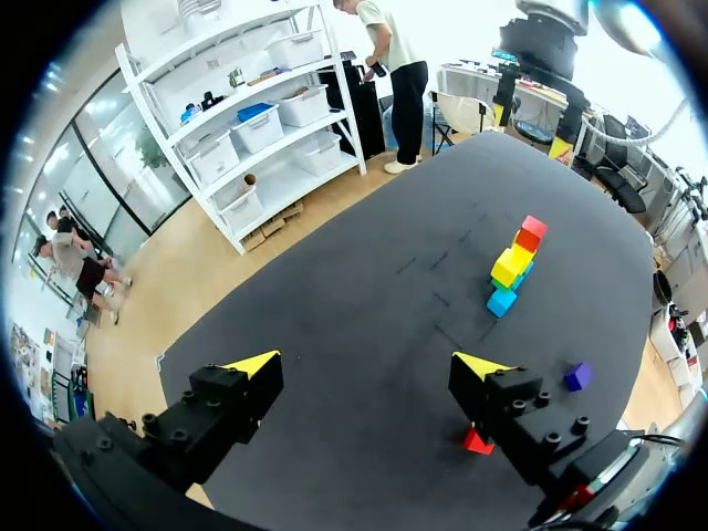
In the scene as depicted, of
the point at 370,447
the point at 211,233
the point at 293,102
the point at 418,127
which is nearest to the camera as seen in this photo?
the point at 370,447

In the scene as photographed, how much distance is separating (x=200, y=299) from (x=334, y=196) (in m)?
1.226

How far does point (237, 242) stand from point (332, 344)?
1399 mm

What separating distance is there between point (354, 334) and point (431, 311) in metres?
0.115

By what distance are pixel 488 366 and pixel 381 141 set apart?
2.091 metres

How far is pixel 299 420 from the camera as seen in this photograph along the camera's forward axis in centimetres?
25.9

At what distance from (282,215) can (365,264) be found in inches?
53.51

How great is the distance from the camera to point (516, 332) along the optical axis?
0.275 meters

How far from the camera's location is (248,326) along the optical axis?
35.1 centimetres

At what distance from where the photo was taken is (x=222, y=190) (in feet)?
4.283

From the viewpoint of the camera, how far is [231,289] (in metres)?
1.330

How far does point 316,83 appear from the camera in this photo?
136.1cm

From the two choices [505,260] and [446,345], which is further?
[446,345]

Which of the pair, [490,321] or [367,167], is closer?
[490,321]

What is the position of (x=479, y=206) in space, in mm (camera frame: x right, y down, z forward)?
(230, -129, 415)

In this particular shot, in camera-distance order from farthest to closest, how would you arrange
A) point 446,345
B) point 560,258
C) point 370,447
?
point 560,258 → point 446,345 → point 370,447

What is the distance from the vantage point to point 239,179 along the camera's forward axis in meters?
1.300

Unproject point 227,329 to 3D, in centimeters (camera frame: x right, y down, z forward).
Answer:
(-24.4, 10.4, 35.3)

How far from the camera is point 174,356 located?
332 millimetres

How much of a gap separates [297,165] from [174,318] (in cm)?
153.8

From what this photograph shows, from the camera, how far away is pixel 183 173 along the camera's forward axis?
2.926 ft

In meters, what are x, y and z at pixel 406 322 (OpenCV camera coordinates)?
(0.058, 0.073, 0.317)
